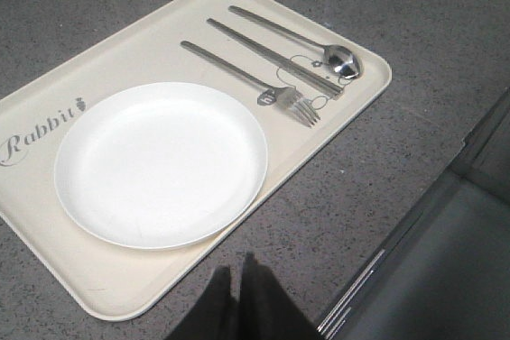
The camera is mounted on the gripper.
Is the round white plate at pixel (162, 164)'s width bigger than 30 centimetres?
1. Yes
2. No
2.
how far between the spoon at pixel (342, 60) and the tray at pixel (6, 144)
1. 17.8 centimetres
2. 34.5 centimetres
2.
